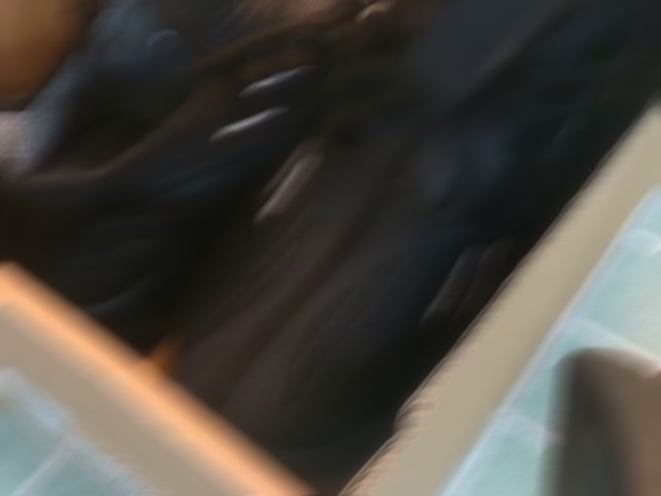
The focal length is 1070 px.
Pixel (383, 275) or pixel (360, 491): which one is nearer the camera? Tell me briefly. Measured from the camera, the closer of pixel (383, 275) and pixel (360, 491) is pixel (360, 491).
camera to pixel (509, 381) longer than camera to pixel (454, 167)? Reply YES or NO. YES.
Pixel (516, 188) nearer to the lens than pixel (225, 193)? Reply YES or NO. YES.
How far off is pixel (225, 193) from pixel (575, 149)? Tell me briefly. Measured in 3D, the distance from pixel (575, 149) to pixel (225, 193) is 13.0cm.
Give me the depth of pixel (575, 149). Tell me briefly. The camera is separated from pixel (575, 149) by 31.2cm.
